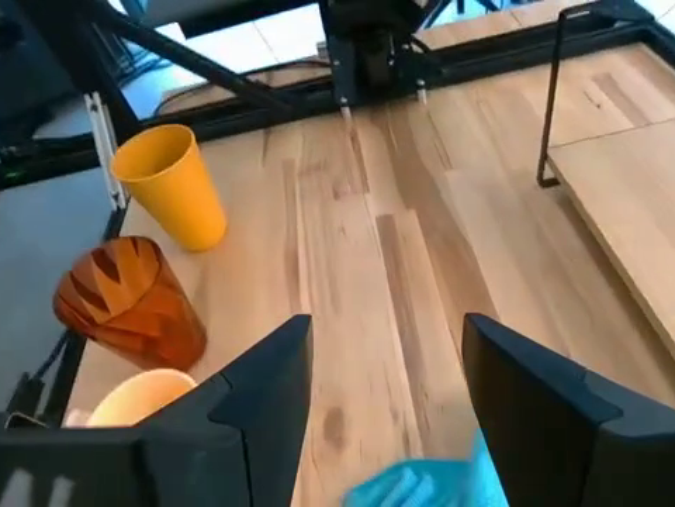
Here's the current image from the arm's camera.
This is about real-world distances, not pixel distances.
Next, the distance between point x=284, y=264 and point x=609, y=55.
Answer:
0.545m.
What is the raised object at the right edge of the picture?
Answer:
It is a small wooden shelf with a thin black metal frame.
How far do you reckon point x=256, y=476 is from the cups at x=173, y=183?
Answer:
0.423m.
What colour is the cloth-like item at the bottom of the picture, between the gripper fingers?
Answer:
Bright turquoise blue
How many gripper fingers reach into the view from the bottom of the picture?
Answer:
There are two gripper fingers.
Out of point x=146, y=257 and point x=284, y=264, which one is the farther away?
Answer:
Point x=284, y=264.
